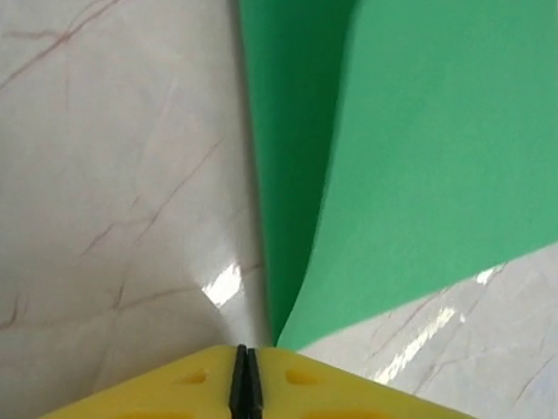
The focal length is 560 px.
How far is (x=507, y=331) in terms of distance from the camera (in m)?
0.14

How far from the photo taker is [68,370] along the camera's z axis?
8.0cm

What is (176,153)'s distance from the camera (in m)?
0.09

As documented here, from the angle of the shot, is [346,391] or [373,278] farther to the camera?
[373,278]

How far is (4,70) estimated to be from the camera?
69 millimetres

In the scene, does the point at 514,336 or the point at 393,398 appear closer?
the point at 393,398

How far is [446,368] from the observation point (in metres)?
0.13

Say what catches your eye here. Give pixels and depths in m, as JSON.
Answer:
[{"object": "paper", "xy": [448, 108], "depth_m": 0.119}]

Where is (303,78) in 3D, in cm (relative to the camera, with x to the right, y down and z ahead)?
(0.4, -2.3, 9.6)

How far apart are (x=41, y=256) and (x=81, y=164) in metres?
0.01

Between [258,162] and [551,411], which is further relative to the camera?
[551,411]

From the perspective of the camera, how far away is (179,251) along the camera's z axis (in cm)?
8.8

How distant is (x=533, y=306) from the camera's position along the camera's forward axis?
14.7 centimetres

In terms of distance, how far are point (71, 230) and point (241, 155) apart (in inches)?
1.17

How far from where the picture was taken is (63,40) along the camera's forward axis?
0.240ft

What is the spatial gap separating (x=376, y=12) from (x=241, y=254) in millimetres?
52

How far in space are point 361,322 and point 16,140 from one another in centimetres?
7.3

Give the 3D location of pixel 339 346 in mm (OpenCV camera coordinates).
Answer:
(11, 26, 110)
